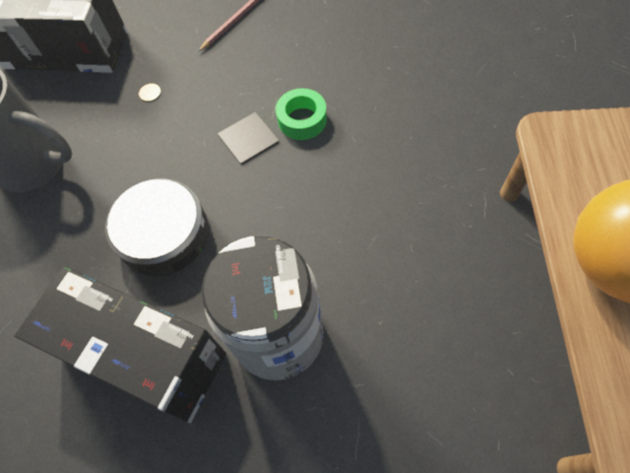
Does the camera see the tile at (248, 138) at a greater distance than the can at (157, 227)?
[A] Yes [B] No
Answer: A
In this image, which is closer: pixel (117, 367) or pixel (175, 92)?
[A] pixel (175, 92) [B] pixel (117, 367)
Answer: B
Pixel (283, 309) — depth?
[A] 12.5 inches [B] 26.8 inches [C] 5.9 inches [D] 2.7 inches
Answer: A
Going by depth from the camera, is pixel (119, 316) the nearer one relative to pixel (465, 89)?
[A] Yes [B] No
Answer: A
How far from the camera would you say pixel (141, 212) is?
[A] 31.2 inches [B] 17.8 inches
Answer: B
